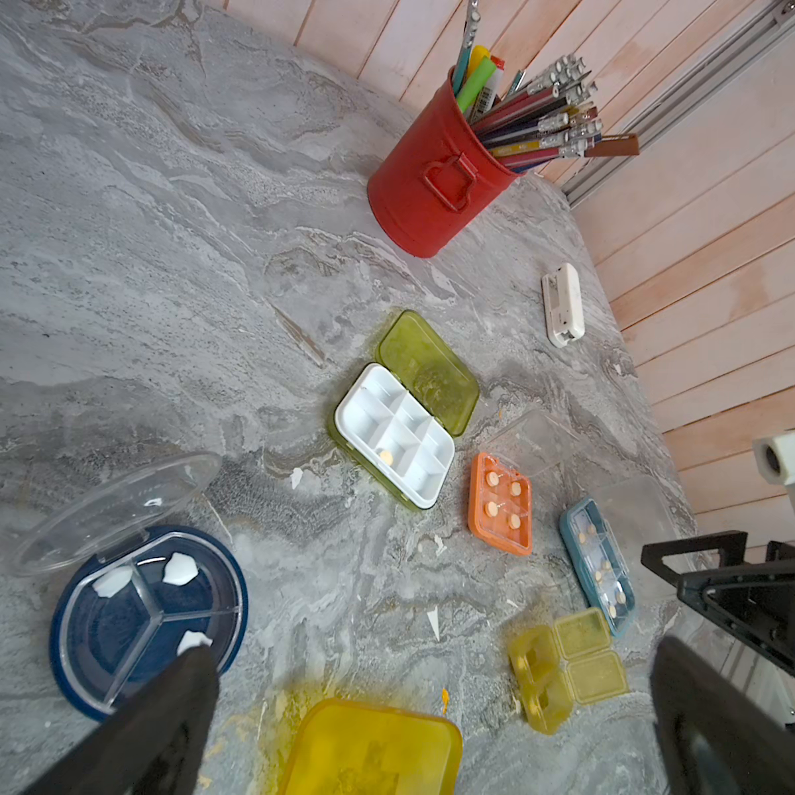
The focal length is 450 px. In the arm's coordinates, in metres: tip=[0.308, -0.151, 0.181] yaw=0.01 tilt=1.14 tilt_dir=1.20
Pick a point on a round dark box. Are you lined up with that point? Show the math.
Round dark box: at (149, 617)
Spot straight below the gripper: (204, 674)
Offset right in the picture ≈ -0.031 m
Offset up in the picture ≈ 0.019 m
Picture right, in the arm's axes = (cos(yaw), sin(yaw)) = (cos(0.01), sin(0.01)) = (1.000, 0.010)
Picture up, in the arm's axes = (-sin(yaw), cos(yaw)) = (-0.010, 1.000)
Move = offset right * picture right + offset up * picture up = -0.031 * (1.000, 0.010) + 0.019 * (-0.010, 1.000) = (-0.031, 0.019) m
New position = tip + move = (0.308, -0.151) + (-0.031, 0.019) = (0.277, -0.132) m
Length of the move = sqrt((-0.031)^2 + 0.019^2) = 0.036 m
Lined up (within 0.02 m)? 0.036 >= 0.02, so no
